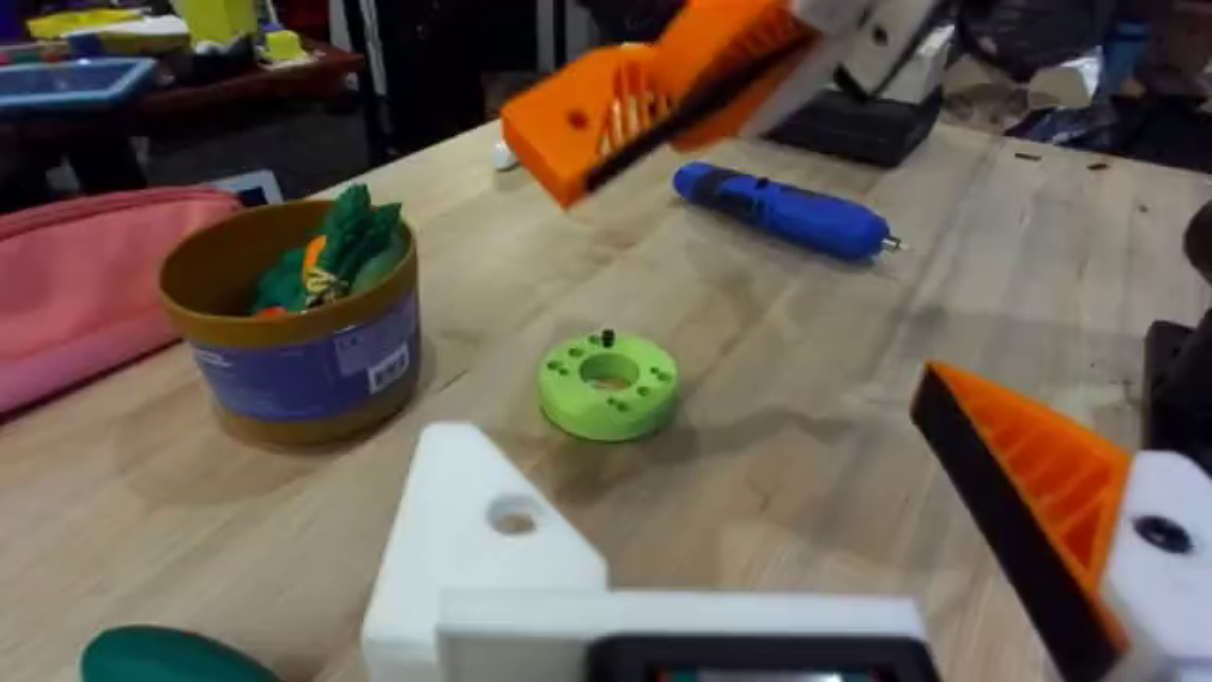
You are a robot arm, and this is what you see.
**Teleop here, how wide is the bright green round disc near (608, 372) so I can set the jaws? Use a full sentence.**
A grasp on the bright green round disc near (608, 372) requires a jaw opening of about 8.4 cm.

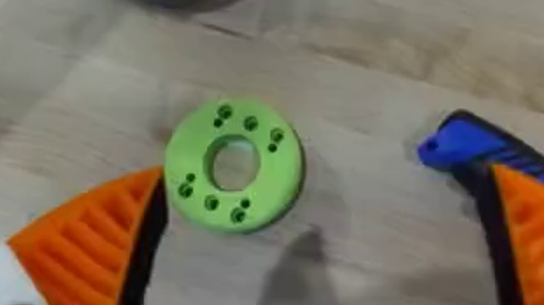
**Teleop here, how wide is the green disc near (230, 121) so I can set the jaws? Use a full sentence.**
A grasp on the green disc near (230, 121) requires a jaw opening of about 9.0 cm.

